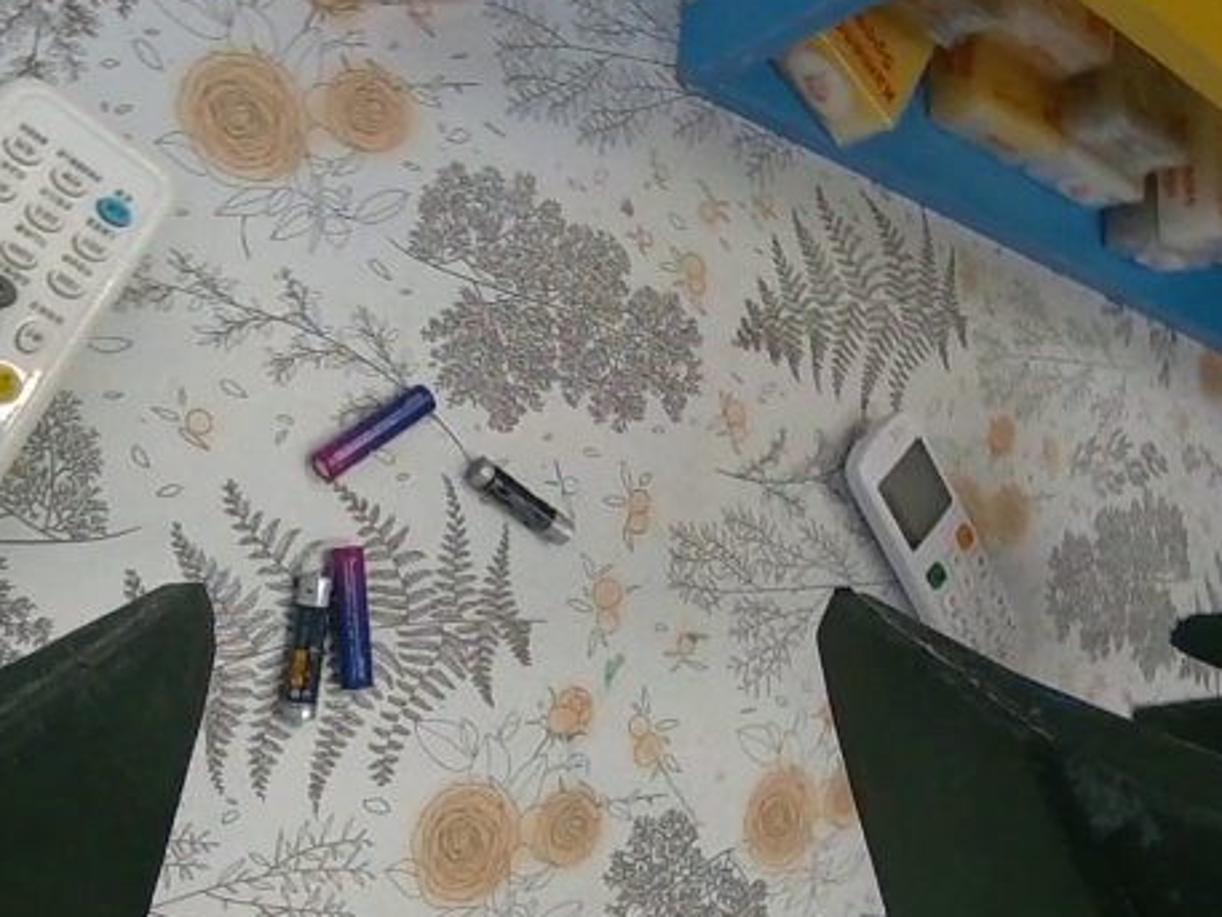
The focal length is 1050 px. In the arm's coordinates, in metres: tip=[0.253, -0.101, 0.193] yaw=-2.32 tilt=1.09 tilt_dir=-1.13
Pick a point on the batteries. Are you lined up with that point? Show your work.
Batteries: at (375, 431)
Spot straight below the gripper: (160, 597)
Gap right in the picture ≈ 0.059 m
Gap up in the picture ≈ 0.050 m
Picture right, in the arm's axes = (cos(yaw), sin(yaw)) = (cos(-2.32), sin(-2.32)) = (-0.681, -0.732)
Picture up, in the arm's axes = (-sin(yaw), cos(yaw)) = (0.732, -0.681)
Move = gap right × picture right + gap up × picture up = 0.059 × (-0.681, -0.732) + 0.050 × (0.732, -0.681) = (-0.004, -0.077) m
Goal = tip + move = (0.253, -0.101) + (-0.004, -0.077) = (0.249, -0.178) m
Distance to move = √((-0.004)² + (-0.077)²) = 0.077 m
Lined up (within 0.02 m)? 0.077 ≥ 0.02, so no
